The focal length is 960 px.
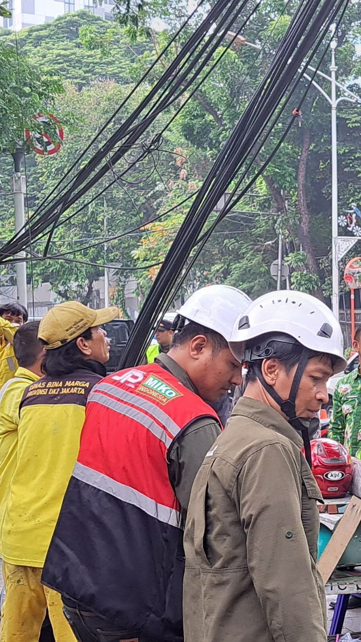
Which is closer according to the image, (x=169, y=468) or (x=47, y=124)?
(x=169, y=468)

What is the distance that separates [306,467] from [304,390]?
198 mm

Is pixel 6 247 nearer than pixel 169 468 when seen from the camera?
No

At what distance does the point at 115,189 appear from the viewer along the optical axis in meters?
38.4

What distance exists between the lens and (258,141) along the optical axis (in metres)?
4.72

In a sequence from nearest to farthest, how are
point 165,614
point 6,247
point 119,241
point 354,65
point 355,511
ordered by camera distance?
point 165,614 → point 355,511 → point 6,247 → point 354,65 → point 119,241

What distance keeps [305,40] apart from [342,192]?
29186 mm

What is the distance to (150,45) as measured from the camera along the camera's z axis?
126ft

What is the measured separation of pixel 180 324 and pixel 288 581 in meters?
1.06

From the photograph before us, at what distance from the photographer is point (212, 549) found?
2386 millimetres

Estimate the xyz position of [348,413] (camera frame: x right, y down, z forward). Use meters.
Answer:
(1.14, 0.62, 6.44)

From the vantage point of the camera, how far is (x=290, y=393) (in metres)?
2.47

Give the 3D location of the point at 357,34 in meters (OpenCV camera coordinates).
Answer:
(6.08, -9.81, 33.14)

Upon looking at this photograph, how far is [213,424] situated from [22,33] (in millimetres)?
53859

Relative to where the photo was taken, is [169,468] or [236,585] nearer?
[236,585]

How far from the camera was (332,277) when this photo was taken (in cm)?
3436

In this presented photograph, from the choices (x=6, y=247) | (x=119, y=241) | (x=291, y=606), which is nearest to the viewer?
(x=291, y=606)

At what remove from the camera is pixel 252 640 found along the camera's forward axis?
2.29 meters

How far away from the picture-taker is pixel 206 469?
2.45 meters

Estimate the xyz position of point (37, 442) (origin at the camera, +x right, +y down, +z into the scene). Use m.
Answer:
(-0.57, 0.49, 3.82)

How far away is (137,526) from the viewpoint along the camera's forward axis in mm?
2780

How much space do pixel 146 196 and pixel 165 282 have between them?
1403 inches

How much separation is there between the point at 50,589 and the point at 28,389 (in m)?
0.86
